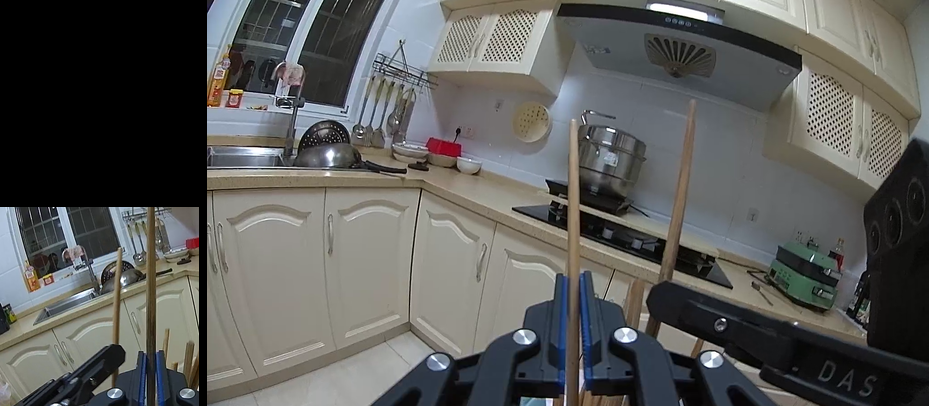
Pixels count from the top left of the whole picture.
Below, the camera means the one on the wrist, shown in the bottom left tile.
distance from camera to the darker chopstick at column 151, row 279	0.13m.
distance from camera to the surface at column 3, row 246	1.42m.
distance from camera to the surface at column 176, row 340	1.18m.
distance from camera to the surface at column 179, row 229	1.60m.
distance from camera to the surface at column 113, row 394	0.08m.
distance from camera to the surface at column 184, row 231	1.61m.
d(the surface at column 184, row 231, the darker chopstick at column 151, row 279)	1.80m.
